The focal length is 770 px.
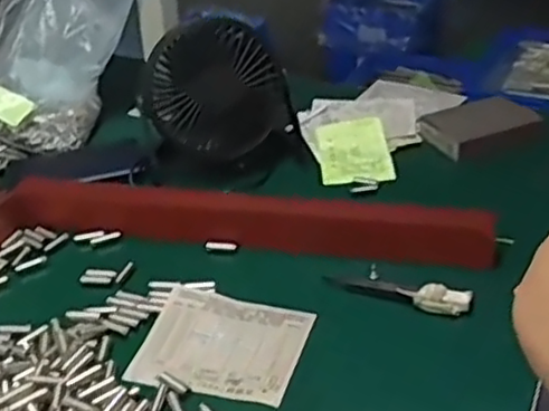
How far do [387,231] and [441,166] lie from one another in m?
0.163

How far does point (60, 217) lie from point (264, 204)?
18.4cm

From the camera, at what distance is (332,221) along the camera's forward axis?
0.592 metres

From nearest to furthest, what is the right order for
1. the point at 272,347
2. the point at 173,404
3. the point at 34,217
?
the point at 173,404, the point at 272,347, the point at 34,217

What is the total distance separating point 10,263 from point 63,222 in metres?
0.057

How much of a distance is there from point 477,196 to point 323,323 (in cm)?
23.9

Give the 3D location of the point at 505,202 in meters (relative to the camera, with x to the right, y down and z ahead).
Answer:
(0.212, -0.003, 0.703)

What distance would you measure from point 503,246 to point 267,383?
8.71 inches

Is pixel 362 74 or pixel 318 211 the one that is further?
pixel 362 74

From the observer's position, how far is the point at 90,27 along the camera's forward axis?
31.79 inches

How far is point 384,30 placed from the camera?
2125 mm

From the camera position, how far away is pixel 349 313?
551mm

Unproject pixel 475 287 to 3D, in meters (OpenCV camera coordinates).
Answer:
(0.141, 0.058, 0.539)

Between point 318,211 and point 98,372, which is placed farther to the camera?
point 318,211

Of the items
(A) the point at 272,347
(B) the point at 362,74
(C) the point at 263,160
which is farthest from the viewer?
(B) the point at 362,74

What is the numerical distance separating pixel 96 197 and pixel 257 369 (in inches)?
9.41

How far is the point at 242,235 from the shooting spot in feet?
2.030

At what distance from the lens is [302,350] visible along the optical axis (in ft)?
1.718

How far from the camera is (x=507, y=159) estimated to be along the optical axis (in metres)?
0.698

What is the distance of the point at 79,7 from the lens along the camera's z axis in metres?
0.803

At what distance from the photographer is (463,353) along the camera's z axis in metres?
0.500

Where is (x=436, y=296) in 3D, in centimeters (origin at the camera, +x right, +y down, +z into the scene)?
(11.3, 6.3, 53.5)
